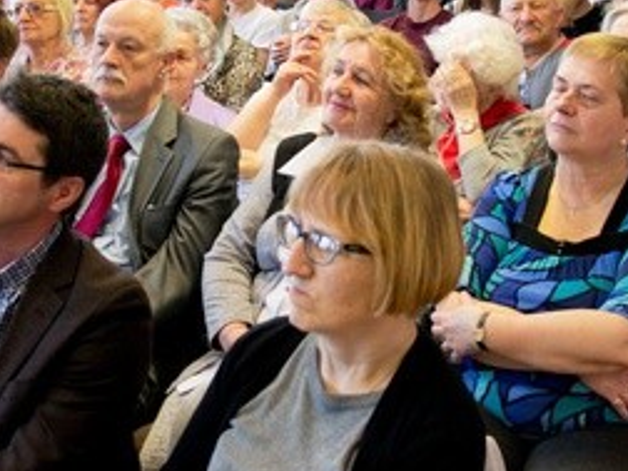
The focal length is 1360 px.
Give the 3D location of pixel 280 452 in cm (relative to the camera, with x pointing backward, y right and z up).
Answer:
(-196, -5, -31)

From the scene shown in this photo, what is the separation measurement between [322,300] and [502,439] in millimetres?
830

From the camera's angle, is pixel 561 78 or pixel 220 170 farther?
pixel 220 170

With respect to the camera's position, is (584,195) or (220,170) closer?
(584,195)

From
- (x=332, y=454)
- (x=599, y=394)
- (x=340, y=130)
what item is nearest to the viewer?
(x=332, y=454)

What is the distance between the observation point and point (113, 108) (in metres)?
3.41

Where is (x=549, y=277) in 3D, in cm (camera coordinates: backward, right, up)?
(-262, 44, -8)

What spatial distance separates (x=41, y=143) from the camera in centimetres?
230

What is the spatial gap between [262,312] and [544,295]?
653mm

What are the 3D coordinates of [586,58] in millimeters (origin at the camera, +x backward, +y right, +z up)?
(-2678, 530, 345)

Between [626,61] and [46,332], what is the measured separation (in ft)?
4.05

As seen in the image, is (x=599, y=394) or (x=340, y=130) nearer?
(x=599, y=394)

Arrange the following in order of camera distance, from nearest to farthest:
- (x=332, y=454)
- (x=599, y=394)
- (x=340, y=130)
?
(x=332, y=454)
(x=599, y=394)
(x=340, y=130)

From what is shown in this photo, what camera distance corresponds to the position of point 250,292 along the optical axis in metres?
3.04

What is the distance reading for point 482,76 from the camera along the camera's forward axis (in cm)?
358

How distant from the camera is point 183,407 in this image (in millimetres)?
2562

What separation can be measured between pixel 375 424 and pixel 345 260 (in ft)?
0.75

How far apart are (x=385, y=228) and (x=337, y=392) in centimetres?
25

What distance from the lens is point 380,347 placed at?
1939 mm

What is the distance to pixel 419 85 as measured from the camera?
3.22 m

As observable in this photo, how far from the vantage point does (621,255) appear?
8.38 ft

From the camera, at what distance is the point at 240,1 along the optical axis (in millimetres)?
7310

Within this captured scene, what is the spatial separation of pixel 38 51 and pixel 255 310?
2.07 m
